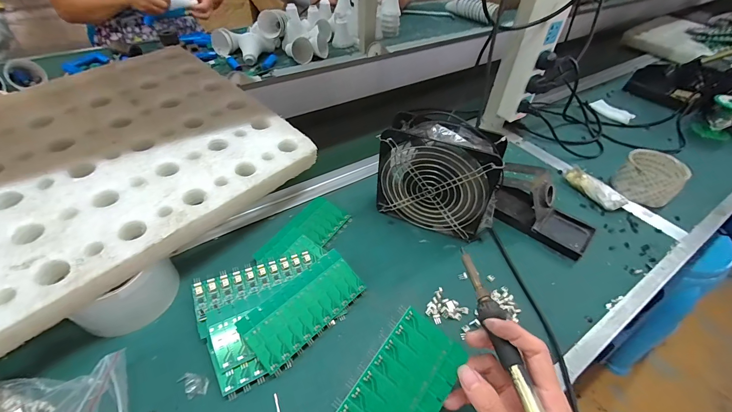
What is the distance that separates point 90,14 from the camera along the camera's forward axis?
2.966 ft

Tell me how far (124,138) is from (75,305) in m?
0.23

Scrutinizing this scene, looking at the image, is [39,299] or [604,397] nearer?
[39,299]

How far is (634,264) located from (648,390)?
38.16 inches

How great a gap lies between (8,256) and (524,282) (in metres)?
0.56

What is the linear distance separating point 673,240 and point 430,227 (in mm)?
359

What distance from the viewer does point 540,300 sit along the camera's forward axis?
1.294ft

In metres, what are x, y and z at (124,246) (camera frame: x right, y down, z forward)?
(-0.246, 0.041, 0.326)

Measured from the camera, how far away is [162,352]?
0.35 m

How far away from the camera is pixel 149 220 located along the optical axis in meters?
0.35

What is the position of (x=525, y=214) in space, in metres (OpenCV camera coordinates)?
(0.244, 0.013, 0.489)

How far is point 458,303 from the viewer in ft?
1.26

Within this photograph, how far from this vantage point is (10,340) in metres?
0.27

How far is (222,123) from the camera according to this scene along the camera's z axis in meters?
0.46

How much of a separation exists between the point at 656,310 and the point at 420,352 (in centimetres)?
109.0

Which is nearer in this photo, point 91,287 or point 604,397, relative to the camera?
point 91,287

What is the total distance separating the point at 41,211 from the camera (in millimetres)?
341

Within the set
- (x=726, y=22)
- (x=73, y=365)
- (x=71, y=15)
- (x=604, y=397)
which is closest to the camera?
(x=73, y=365)

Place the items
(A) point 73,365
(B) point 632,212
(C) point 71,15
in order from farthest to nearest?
(C) point 71,15, (B) point 632,212, (A) point 73,365

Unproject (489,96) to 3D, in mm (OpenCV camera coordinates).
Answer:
(250, -221, 644)

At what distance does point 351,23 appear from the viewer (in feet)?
3.12

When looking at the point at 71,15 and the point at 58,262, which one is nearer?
the point at 58,262

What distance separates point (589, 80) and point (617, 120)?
37.3 centimetres
